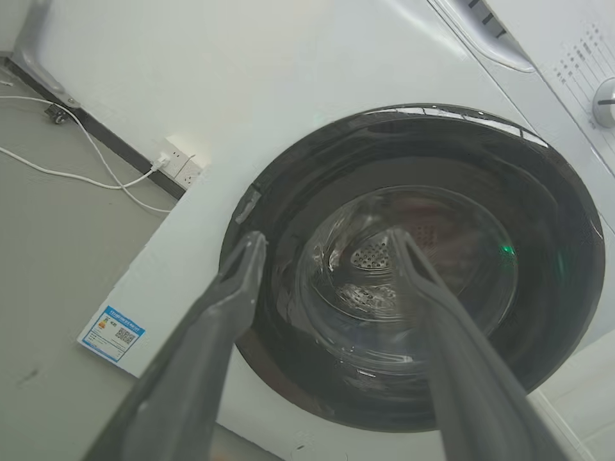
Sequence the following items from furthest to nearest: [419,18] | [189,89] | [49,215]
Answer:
[189,89] → [49,215] → [419,18]

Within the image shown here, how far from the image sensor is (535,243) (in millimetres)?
376

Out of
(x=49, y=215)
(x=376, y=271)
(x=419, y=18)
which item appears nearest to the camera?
(x=419, y=18)

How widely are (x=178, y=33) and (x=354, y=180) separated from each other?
84.9 cm

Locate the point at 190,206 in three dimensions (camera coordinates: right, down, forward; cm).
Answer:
(-15.4, -3.2, 43.2)

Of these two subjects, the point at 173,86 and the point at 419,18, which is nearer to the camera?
the point at 419,18

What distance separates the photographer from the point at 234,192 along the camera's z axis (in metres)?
0.41

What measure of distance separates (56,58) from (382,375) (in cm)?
125.8

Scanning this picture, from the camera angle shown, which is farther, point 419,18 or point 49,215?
point 49,215

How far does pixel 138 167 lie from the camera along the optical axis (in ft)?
3.58

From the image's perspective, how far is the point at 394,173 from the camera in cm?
36.4

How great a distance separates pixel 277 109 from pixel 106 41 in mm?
899

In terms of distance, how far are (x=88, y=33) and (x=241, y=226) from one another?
97.1 cm

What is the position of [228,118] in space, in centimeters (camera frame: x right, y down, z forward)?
(-24.2, -34.8, 98.9)

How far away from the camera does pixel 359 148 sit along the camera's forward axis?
13.64 inches

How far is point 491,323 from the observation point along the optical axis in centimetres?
44.3

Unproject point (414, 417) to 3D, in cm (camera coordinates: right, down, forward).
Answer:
(17.0, 29.8, 49.1)

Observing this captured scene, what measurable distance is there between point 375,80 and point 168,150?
2.932 feet

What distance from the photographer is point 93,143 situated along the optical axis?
102.8 centimetres

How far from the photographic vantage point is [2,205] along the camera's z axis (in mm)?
688

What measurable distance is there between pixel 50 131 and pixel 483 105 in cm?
113.1

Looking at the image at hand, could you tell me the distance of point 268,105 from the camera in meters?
0.36
